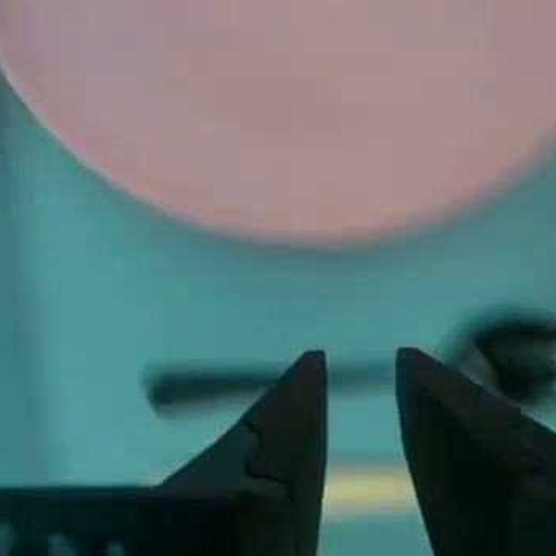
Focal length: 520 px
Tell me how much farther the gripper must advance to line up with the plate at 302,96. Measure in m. approx. 0.113m
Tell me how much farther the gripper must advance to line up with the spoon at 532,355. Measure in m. approx. 0.082m
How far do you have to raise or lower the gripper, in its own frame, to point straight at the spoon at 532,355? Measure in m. down by 0.038m
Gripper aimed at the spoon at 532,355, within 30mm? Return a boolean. false
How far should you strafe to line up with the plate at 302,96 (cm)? left by 1.6cm
